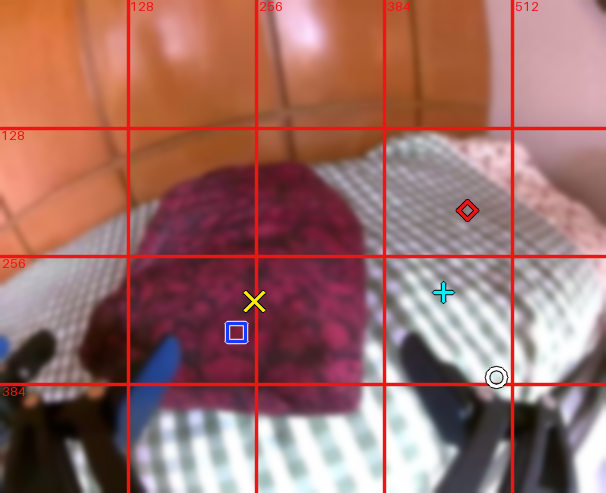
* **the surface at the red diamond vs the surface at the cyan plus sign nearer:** The surface at the cyan plus sign
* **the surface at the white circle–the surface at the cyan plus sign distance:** 115 millimetres
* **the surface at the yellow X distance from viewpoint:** 154 millimetres
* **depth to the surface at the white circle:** 183 millimetres
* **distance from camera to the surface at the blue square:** 140 millimetres
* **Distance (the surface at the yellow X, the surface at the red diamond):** 439 millimetres
